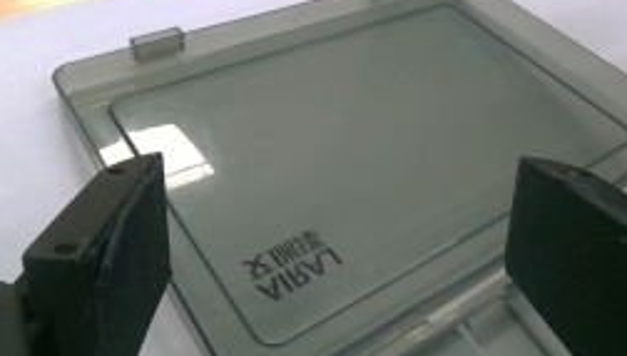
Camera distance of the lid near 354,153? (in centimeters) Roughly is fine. 21 cm.
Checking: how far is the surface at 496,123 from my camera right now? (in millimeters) 232 mm.
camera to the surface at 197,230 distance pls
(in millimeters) 170 mm.
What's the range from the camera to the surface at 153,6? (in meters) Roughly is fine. 0.23 m.
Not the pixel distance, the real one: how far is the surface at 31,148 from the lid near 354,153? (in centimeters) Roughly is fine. 11 cm.
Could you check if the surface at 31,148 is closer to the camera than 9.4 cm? No.
